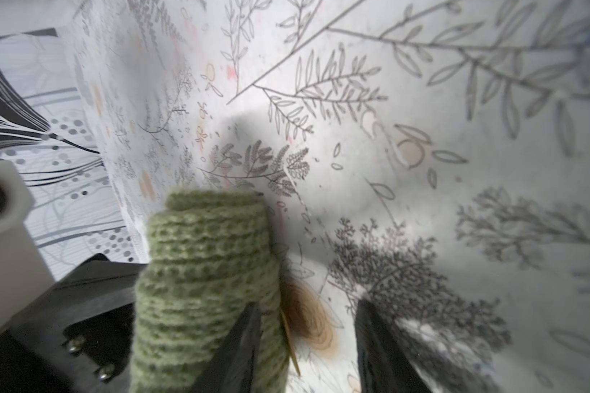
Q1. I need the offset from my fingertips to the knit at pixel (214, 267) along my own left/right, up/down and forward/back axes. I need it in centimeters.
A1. 4 centimetres to the left, 1 centimetre up and 1 centimetre forward.

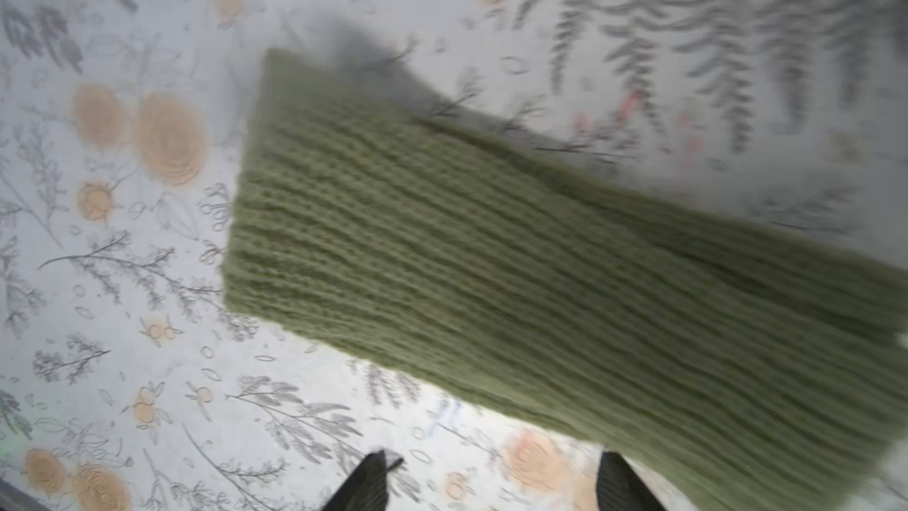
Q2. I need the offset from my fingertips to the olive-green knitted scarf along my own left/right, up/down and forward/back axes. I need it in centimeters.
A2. 6 centimetres to the right, 1 centimetre up and 4 centimetres forward.

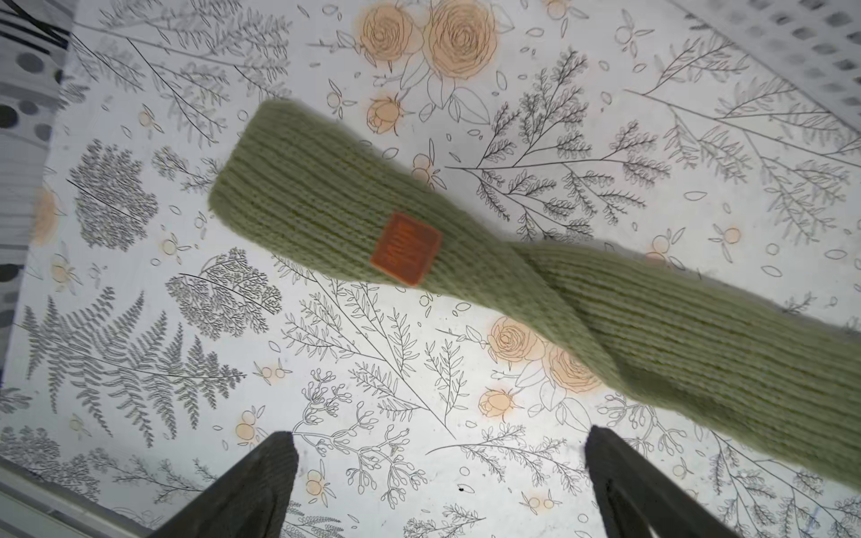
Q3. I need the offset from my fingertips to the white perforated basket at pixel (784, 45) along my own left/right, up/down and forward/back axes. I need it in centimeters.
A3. 18 centimetres to the right, 11 centimetres up and 12 centimetres forward.

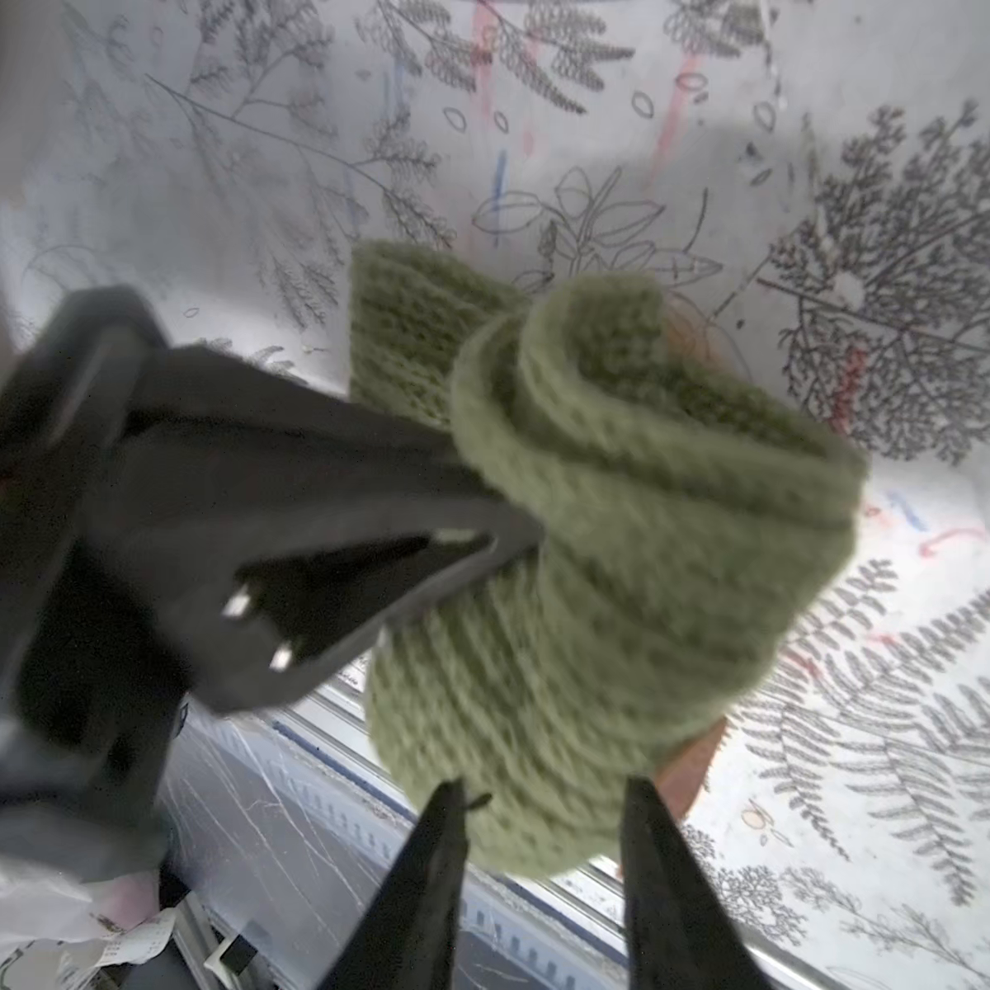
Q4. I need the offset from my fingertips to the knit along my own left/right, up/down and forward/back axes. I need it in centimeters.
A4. 0 centimetres to the left, 1 centimetre up and 2 centimetres forward.

